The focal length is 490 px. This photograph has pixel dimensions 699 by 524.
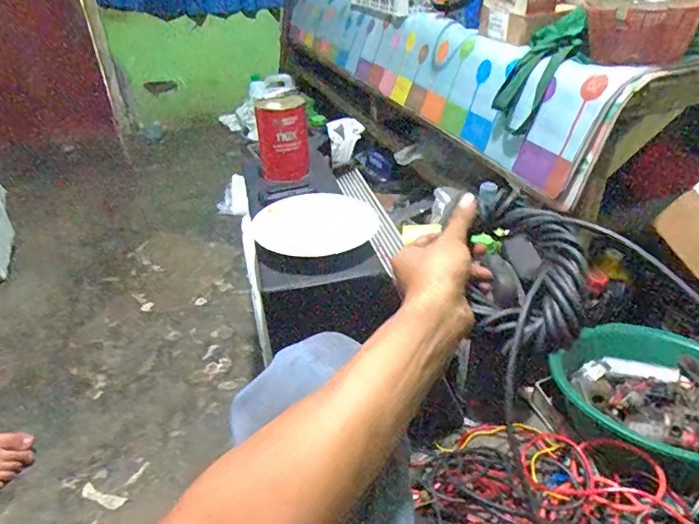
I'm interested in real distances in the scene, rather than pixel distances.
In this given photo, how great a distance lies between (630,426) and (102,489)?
2.884ft

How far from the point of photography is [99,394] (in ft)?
3.355

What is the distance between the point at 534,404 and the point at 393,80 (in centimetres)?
97.3

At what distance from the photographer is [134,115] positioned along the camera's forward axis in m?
2.079

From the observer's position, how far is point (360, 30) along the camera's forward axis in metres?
1.667

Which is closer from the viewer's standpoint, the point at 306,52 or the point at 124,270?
the point at 124,270

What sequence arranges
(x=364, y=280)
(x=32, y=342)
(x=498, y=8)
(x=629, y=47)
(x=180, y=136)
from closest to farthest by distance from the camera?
(x=364, y=280), (x=629, y=47), (x=498, y=8), (x=32, y=342), (x=180, y=136)

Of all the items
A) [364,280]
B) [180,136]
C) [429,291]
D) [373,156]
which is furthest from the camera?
[180,136]

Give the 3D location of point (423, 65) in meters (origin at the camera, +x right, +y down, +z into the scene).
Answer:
(0.197, -0.521, 1.311)

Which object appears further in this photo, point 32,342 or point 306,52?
point 306,52

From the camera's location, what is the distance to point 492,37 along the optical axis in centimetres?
106.1

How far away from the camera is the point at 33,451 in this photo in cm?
88.9

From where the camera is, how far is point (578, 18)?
95.4cm

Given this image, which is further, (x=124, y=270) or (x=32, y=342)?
(x=124, y=270)

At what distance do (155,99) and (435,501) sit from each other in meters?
1.942

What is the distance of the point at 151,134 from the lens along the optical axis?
86.92 inches

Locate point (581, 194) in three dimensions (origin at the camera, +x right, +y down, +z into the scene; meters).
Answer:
(0.405, -0.118, 0.861)

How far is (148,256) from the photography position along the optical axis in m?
1.400

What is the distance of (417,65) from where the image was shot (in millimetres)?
1339

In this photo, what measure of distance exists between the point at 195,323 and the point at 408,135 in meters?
0.764

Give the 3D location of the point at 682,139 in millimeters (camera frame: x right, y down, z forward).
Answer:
(612, -226, 909)

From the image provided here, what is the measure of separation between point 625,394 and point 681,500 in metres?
0.158

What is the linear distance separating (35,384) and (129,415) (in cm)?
26.8
